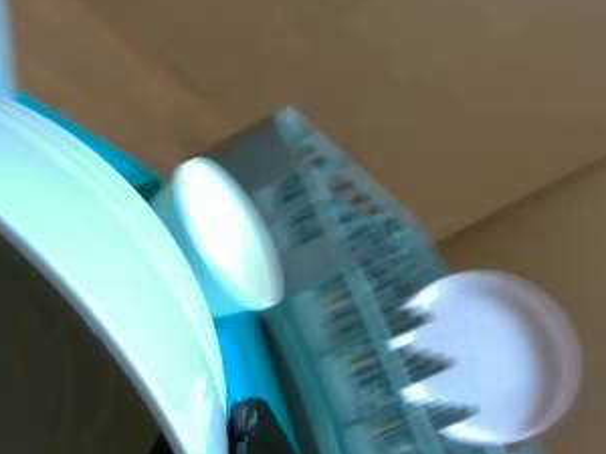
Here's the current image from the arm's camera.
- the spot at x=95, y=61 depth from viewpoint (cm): 52.9
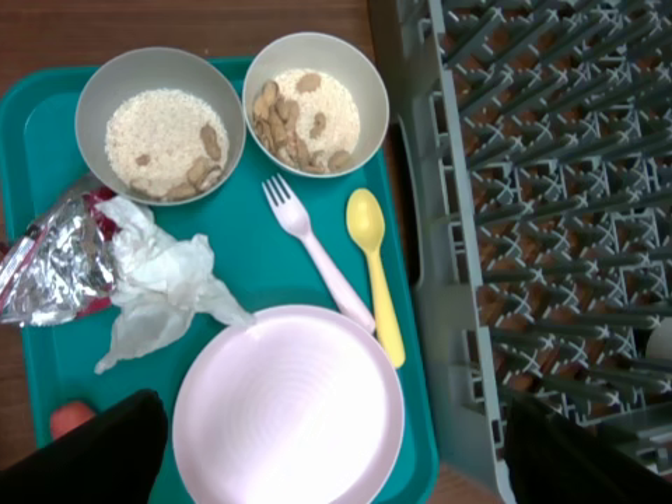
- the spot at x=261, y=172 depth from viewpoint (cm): 39.2
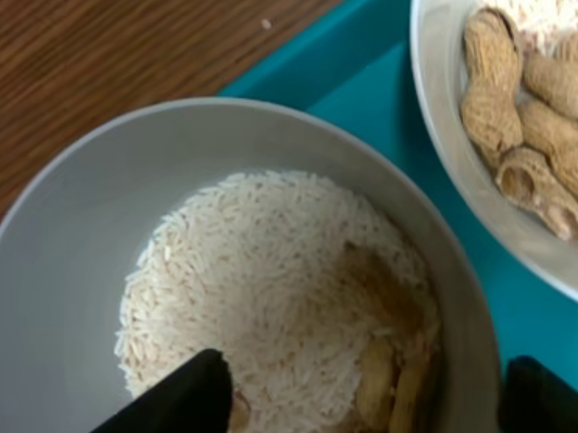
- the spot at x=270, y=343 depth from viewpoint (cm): 14.4
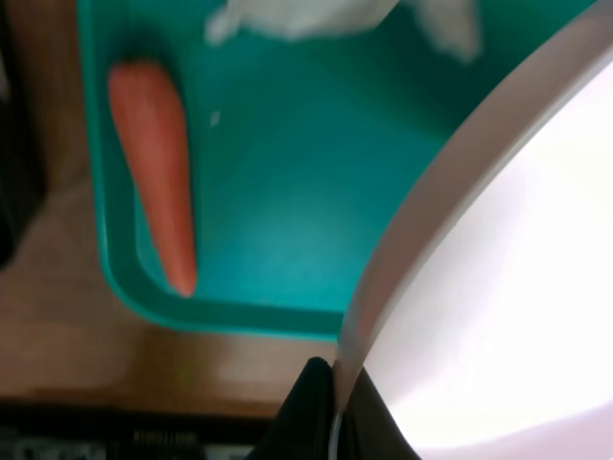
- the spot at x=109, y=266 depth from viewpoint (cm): 23.7
